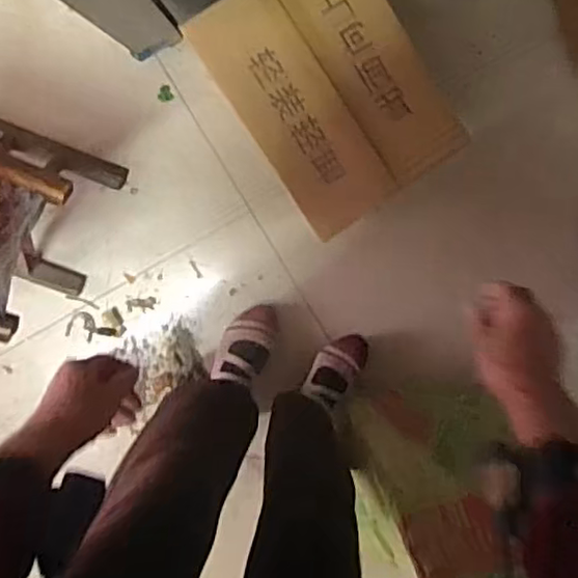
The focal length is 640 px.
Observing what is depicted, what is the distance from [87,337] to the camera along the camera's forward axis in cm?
129.1

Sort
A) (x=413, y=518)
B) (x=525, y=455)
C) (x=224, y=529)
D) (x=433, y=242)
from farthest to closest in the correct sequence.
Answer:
(x=433, y=242) → (x=413, y=518) → (x=224, y=529) → (x=525, y=455)

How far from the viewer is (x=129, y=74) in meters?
1.19

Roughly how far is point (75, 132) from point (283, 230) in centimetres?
43.9

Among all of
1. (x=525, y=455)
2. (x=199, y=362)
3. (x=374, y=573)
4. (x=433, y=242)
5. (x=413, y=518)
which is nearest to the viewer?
(x=525, y=455)

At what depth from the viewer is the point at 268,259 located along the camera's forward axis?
124.2 centimetres

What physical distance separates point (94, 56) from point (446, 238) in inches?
31.87

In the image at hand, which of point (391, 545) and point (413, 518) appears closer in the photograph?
point (413, 518)

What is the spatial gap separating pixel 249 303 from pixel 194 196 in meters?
0.23

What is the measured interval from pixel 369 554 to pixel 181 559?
48.1 cm

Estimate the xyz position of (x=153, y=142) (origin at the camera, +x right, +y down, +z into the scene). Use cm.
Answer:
(-24.3, -27.8, 121.8)

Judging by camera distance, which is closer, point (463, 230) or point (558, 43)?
point (558, 43)

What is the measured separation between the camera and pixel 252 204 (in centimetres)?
122.4

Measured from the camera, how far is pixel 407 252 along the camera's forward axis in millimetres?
1445

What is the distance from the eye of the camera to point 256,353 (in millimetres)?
1236

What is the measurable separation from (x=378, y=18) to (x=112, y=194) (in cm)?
62.1

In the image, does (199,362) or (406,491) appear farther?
(199,362)

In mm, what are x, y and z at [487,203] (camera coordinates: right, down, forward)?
(453, -194, 1379)

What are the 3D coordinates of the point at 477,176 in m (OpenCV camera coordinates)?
(0.432, -0.255, 1.377)

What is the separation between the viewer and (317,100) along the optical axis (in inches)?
35.07

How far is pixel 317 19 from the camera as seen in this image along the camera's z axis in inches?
33.98

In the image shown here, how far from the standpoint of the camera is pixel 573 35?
1171mm

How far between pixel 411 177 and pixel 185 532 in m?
0.54
